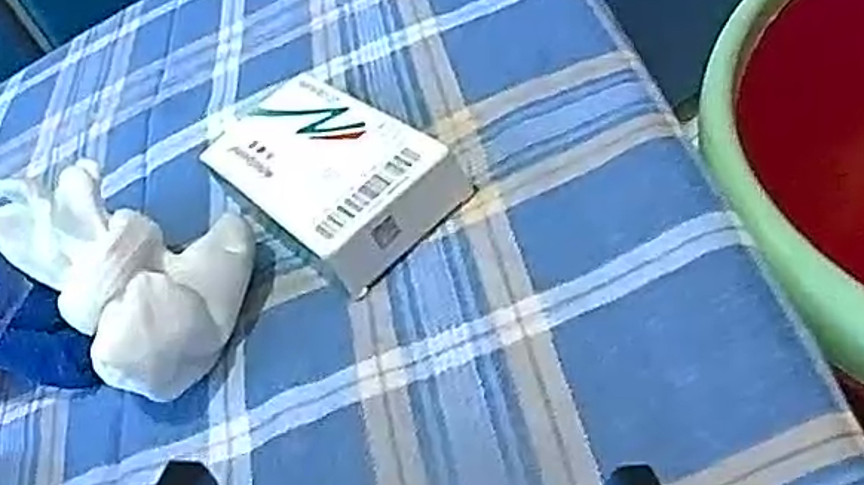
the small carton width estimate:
0.050 meters
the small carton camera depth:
0.274 meters
